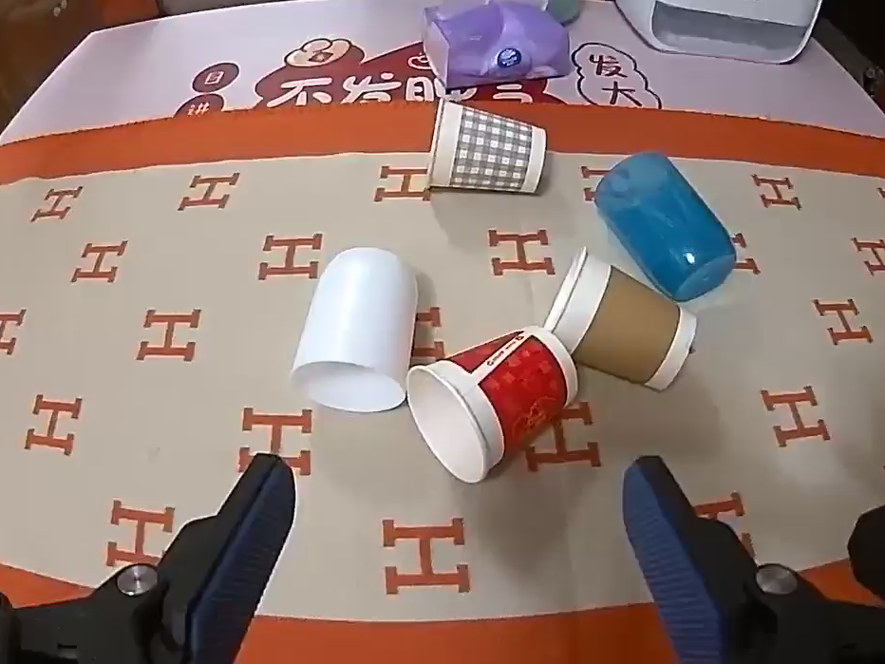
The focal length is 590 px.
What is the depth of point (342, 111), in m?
0.556
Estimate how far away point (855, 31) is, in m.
2.399
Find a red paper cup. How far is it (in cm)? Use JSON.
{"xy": [478, 403], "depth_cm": 29.6}
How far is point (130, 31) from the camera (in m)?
0.699
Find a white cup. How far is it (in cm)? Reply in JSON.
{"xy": [357, 334], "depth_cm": 33.2}
